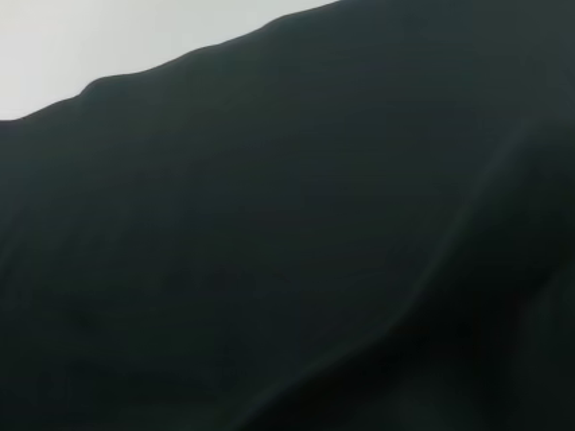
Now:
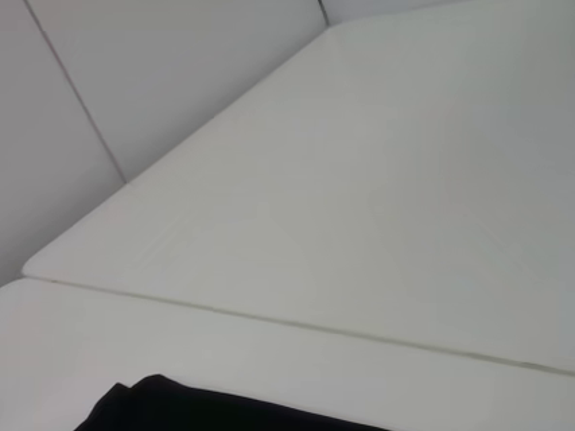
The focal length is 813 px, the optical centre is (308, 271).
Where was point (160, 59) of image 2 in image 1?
out of view
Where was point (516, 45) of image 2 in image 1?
out of view
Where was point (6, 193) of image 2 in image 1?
out of view
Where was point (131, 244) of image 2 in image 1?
out of view
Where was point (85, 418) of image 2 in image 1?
out of view
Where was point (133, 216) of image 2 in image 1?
out of view
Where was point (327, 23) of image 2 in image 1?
out of view
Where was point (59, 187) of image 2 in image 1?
out of view
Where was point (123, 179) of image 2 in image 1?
out of view
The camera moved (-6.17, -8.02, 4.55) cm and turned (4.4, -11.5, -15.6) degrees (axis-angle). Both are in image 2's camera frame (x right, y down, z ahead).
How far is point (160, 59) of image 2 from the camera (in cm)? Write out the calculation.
Match in image 1: out of view, so can't triangulate
Depth by eye ≈ 99.3 cm
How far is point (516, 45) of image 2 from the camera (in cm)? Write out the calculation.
Match in image 1: out of view, so can't triangulate
Depth by eye ≈ 84.5 cm
